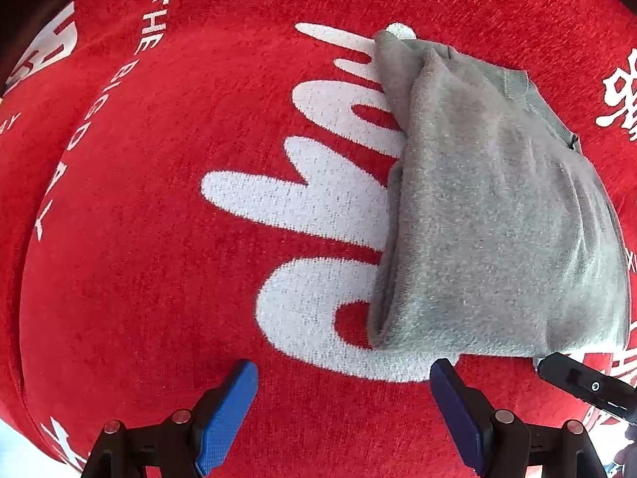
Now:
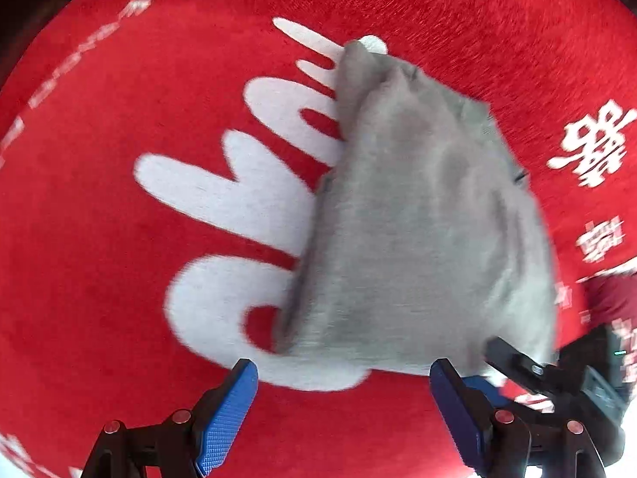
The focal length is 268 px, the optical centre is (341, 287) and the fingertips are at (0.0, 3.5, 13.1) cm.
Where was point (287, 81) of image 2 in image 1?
[330, 81]
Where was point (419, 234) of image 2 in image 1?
[492, 214]
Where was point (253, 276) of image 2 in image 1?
[339, 274]
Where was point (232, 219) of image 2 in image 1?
[308, 221]
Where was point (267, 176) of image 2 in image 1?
[335, 176]
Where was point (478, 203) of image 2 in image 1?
[540, 175]
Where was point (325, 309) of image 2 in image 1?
[415, 299]
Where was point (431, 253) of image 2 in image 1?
[507, 231]
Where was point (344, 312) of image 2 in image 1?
[434, 300]
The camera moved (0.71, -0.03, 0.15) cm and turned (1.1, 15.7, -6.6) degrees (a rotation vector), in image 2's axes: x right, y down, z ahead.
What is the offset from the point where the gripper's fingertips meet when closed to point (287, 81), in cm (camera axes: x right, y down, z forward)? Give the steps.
Same point in image 1: (330, 81)
Lens distortion: too large to triangulate
Depth by eye ≈ 14.6 cm
Right of the camera ≈ -3.8 cm
Down from the camera ≈ -14.7 cm
From the fingertips = (right, down, depth) - fingertips = (-3.8, -14.7, 14.6) - (0.0, 3.5, 13.1) = (-3.8, -18.2, 1.5) cm
Is that point where the fingertips would close? no
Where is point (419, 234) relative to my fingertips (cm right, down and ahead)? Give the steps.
Same point in image 1: (492, 214)
Lens distortion: too large to triangulate
Depth by eye ≈ 17.5 cm
Right of the camera ≈ 5.3 cm
Down from the camera ≈ -3.6 cm
From the fingertips = (right, down, depth) - fingertips = (5.3, -3.6, 17.5) - (0.0, 3.5, 13.1) = (5.3, -7.1, 4.4) cm
Is that point where the fingertips would close? no
